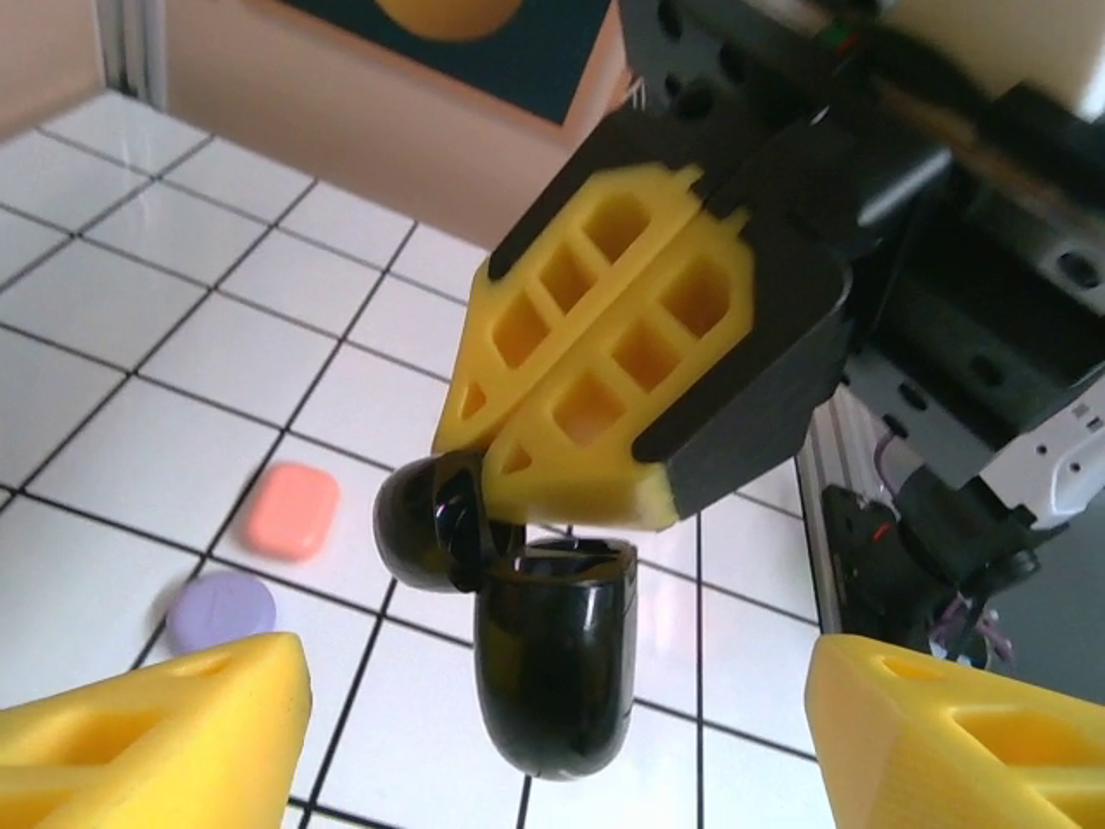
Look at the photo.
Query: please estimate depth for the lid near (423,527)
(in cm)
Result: It's 9.4 cm away.
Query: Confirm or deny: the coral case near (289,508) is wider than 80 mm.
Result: no
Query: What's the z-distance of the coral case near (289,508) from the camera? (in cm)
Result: I'd estimate 38.3 cm.
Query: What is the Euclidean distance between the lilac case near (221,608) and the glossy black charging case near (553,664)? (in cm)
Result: Approximately 30.3 cm.
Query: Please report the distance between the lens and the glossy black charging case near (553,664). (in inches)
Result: I'd estimate 3.4 in.
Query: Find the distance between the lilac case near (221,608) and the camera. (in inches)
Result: Its depth is about 13.2 in.
